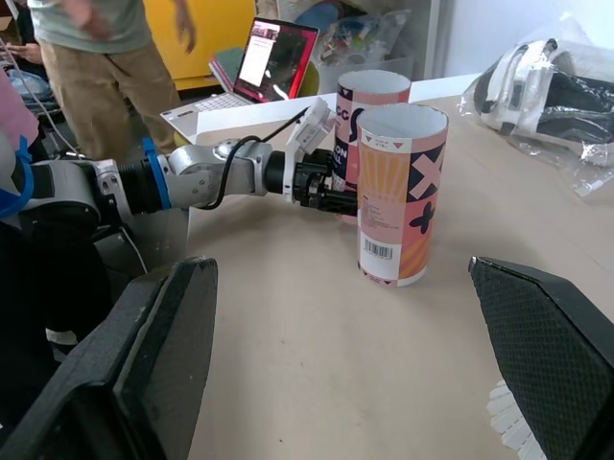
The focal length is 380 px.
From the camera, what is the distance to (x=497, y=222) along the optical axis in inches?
16.21

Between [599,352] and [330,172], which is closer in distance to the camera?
[599,352]

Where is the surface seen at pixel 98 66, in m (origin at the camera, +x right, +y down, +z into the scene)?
(-0.674, -0.532, 1.192)

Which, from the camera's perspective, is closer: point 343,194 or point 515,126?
point 343,194

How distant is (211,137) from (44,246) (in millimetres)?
333

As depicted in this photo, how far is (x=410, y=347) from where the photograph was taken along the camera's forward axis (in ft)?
0.958

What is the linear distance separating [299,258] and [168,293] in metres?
0.306

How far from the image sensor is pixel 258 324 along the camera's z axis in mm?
315

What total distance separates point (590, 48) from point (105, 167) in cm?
69.8

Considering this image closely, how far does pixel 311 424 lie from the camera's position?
24.9 centimetres

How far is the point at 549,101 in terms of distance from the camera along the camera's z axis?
0.508 metres

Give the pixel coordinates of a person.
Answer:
[92,57]

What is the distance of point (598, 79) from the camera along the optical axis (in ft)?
1.630

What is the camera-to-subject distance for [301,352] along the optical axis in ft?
0.960

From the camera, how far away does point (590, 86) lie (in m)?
0.483

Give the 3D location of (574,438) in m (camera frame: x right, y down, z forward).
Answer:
(0.046, 0.036, 0.065)

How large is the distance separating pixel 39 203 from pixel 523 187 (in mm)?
524

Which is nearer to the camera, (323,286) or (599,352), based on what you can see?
(599,352)
